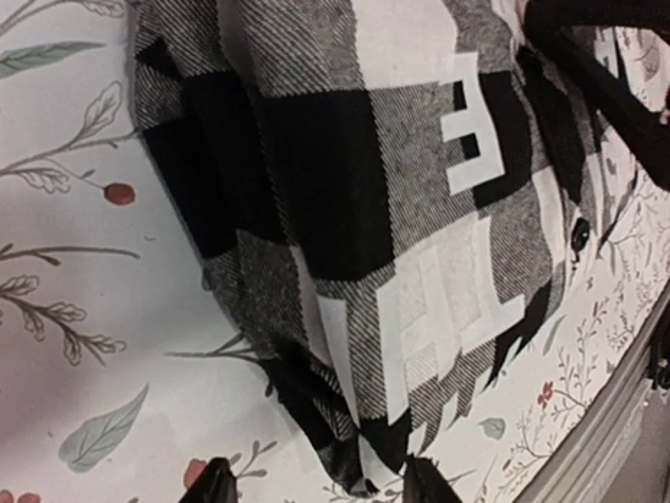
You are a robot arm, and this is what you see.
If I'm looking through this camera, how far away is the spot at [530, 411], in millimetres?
261 mm, roughly.

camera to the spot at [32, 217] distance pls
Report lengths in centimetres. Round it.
Estimated at 10 cm.

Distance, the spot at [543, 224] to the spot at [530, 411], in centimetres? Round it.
Approximately 15 cm.

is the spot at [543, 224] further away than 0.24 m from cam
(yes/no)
No.

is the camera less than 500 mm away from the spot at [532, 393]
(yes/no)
Yes.

